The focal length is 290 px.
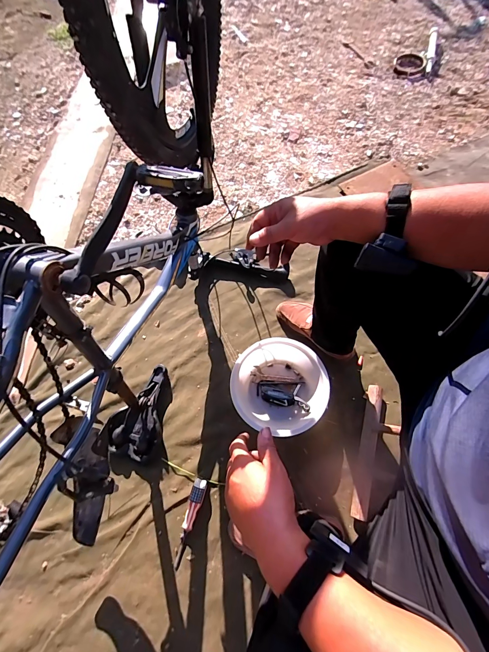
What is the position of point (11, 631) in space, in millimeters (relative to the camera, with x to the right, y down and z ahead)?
(-502, 659, 629)

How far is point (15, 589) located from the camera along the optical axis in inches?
26.05

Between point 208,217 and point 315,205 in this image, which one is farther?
point 208,217

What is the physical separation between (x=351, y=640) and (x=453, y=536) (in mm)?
134

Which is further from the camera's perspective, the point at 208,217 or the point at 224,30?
the point at 224,30

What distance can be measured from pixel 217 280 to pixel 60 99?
51.50 inches

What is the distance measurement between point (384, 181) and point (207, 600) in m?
1.341

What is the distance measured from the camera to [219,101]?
4.348 ft

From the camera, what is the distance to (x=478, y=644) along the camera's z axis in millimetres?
259

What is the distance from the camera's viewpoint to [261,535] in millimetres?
312

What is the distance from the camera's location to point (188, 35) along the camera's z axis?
0.502 metres

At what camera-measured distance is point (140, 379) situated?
0.842m

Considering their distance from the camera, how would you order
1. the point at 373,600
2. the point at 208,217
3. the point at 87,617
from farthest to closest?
the point at 208,217 > the point at 87,617 > the point at 373,600

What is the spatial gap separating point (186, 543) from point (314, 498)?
32.6 cm

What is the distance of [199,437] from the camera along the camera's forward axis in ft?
2.554

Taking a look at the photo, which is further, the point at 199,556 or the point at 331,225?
the point at 199,556

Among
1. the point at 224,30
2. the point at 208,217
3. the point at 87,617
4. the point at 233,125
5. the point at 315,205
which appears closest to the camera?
the point at 315,205

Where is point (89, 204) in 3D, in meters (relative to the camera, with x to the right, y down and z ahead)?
(-0.603, -0.475, 1.137)

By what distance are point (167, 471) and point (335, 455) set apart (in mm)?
436

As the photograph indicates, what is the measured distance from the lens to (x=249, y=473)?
1.153 ft

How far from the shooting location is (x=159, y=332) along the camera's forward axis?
90.6 centimetres

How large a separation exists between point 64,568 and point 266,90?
6.158ft

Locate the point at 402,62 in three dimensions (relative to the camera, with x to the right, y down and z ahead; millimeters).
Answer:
(705, -1173, 1300)
